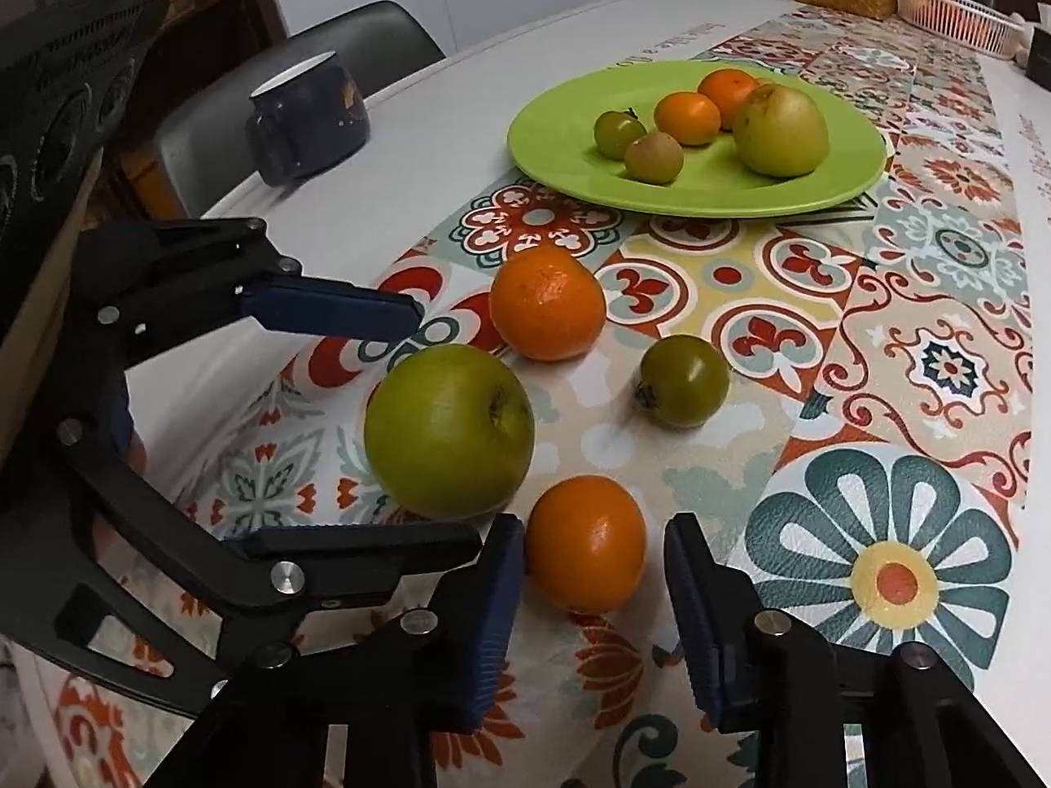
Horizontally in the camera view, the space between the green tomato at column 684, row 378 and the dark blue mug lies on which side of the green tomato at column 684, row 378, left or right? Left
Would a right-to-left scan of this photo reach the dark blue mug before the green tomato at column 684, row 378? No
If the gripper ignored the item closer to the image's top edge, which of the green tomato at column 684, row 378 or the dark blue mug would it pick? The green tomato
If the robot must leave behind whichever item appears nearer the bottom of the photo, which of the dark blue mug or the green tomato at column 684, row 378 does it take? The dark blue mug
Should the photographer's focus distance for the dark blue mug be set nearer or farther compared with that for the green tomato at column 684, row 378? Farther
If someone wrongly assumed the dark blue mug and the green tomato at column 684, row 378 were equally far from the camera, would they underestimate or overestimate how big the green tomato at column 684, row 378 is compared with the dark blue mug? Overestimate
